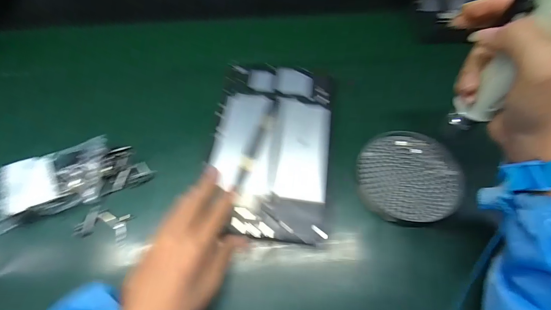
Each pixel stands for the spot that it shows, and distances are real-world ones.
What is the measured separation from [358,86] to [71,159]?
476 mm

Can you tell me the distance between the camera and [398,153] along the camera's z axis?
13.67 inches

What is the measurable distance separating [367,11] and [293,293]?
494 mm

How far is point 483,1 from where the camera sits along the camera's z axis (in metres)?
0.21

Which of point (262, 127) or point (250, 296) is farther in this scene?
point (262, 127)

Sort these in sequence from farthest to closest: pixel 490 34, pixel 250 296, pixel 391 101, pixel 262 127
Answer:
1. pixel 391 101
2. pixel 262 127
3. pixel 250 296
4. pixel 490 34

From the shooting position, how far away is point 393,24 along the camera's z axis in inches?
19.29

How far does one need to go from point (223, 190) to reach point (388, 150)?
21.3 cm

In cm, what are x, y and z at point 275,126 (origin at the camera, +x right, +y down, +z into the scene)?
(0.0, -3.8, 35.6)

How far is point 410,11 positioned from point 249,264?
1.592ft

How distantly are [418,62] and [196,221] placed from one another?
435 millimetres

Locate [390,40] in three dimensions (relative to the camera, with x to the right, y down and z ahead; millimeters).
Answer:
(208, -208, 493)

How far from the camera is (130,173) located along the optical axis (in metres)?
0.36

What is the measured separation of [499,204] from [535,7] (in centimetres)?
13.8

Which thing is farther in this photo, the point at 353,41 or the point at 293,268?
the point at 353,41

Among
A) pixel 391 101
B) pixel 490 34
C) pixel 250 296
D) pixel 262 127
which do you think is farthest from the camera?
pixel 391 101

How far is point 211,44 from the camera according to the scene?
0.55m

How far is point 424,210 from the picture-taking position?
315 mm

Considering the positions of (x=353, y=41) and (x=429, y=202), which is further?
(x=353, y=41)

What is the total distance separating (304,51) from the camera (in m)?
0.55

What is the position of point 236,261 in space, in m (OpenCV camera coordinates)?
(-0.043, 0.118, 0.303)

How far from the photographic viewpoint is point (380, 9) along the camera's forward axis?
1.638ft

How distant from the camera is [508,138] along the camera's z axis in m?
0.23
